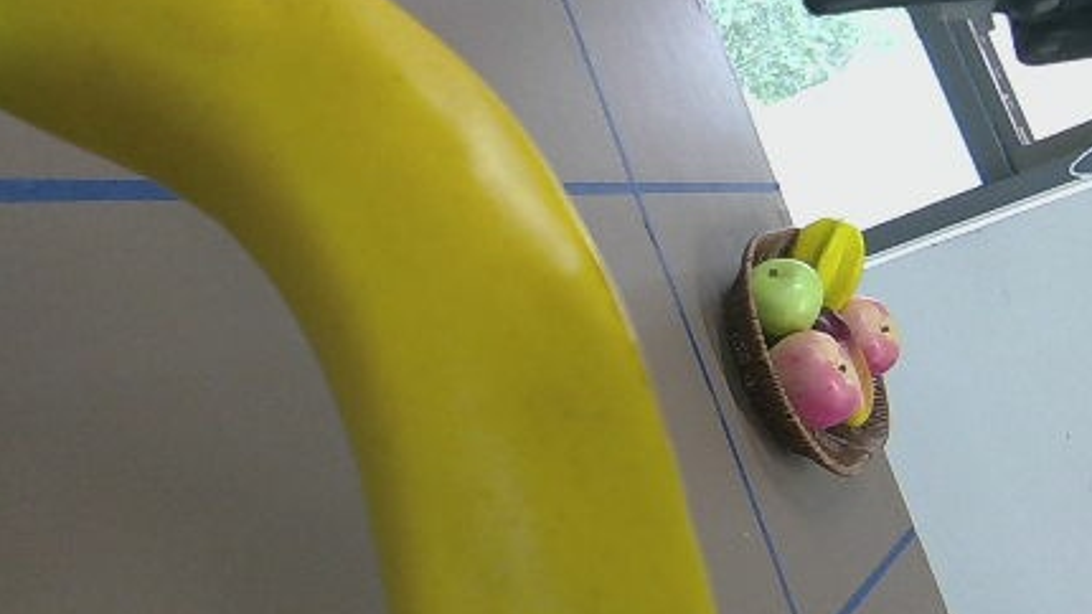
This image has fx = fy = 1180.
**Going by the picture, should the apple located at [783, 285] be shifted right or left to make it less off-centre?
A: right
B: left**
B

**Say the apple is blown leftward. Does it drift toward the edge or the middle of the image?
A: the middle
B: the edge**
A

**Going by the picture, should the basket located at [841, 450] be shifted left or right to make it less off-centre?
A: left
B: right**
A

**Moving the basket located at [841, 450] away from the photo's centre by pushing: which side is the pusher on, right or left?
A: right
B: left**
B

